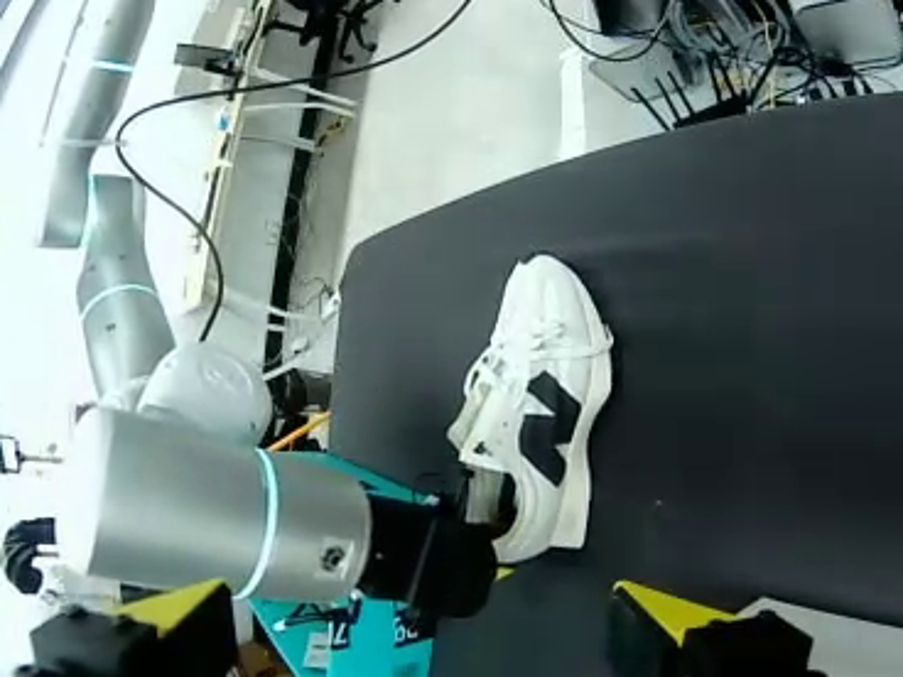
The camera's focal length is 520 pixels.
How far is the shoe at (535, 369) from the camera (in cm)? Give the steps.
True size ≈ 27.5 cm
Edge pixels: (504, 562), (554, 260)
Apparent size = √((554 - 504)² + (562 - 260)²) = 306 px
Distance = focal length · true size / apparent size = 520 · 27.5 / 306 = 46.7 cm
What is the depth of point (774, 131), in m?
0.309
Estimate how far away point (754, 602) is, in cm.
31.9
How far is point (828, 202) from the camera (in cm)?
27.8
